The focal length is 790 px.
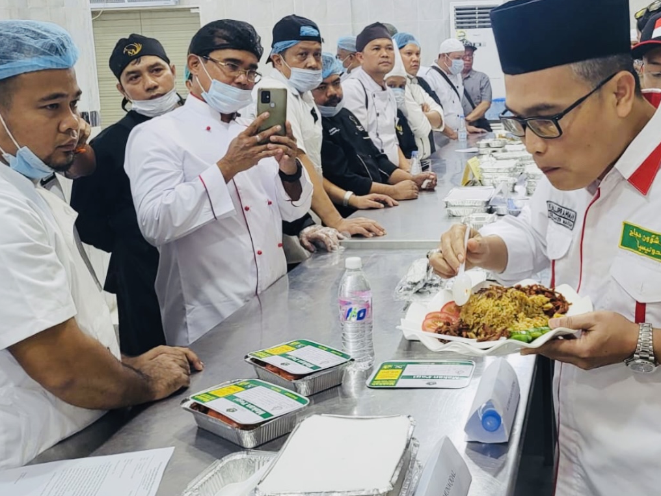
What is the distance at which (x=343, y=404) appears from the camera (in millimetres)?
1774

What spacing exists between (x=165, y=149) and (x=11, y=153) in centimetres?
93

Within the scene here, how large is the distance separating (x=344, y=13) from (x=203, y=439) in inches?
335

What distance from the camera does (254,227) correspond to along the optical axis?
9.29 ft

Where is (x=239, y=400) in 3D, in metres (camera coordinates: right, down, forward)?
(-0.19, 0.32, 1.67)

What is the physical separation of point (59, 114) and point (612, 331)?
1.30 meters

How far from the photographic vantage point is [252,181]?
288 centimetres

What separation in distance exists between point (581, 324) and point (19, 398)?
1.14 metres

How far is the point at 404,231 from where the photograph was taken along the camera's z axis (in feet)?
11.6

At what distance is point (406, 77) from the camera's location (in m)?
6.36

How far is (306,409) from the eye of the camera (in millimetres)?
1751

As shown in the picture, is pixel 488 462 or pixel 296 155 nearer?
pixel 488 462

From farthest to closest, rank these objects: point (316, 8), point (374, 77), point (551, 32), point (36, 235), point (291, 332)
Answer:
1. point (316, 8)
2. point (374, 77)
3. point (291, 332)
4. point (36, 235)
5. point (551, 32)

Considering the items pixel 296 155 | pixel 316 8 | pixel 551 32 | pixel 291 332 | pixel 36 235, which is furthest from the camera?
pixel 316 8

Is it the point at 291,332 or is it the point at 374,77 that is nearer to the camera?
the point at 291,332

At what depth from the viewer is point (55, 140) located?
6.05 feet

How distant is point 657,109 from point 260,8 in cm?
867

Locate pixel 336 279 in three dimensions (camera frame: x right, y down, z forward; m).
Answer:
(0.02, 0.12, 2.89)

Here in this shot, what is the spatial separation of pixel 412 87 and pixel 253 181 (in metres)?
4.10

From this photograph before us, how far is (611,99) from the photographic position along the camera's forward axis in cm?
136

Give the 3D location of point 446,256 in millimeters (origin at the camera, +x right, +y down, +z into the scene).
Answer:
(268, 20, 1806)

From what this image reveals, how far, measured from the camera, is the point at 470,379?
6.17ft

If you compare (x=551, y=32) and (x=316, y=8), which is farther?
(x=316, y=8)
